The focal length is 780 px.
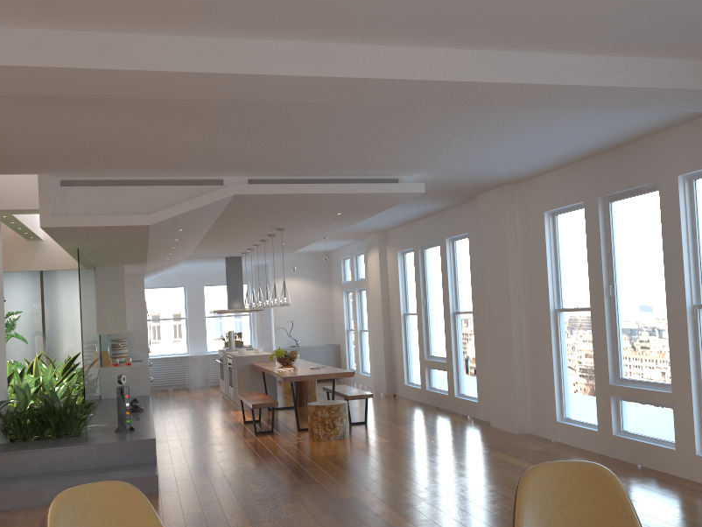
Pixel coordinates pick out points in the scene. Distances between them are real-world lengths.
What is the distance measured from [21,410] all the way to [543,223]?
18.1 feet

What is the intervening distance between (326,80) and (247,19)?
562mm

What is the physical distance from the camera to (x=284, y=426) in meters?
9.88

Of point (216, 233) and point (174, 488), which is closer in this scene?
point (174, 488)

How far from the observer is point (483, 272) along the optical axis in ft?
29.6

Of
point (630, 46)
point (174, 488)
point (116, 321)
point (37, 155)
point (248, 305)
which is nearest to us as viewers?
point (630, 46)

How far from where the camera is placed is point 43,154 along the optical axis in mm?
5787

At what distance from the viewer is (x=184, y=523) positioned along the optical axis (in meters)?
5.46

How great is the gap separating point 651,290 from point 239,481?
3.87 m

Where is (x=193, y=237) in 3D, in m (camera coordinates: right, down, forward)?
(-1.99, -0.33, 9.93)

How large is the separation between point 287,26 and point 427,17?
2.17 ft

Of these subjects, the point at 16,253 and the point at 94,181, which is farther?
the point at 16,253

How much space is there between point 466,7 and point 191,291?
13.7 m

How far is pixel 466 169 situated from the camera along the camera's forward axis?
7.31 metres

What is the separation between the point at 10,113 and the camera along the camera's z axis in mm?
4644

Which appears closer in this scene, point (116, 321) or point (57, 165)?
point (57, 165)

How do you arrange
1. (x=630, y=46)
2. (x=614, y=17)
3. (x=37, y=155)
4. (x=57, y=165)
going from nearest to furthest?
(x=614, y=17) < (x=630, y=46) < (x=37, y=155) < (x=57, y=165)

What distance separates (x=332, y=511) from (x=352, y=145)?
2738 mm

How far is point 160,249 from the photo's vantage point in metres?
9.66

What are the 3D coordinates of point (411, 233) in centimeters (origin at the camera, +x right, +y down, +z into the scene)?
(92, -46, 1175)

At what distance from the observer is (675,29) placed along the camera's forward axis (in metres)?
4.00

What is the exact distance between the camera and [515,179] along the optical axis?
809 cm

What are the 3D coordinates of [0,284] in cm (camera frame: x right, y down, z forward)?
(-336, 21, 754)
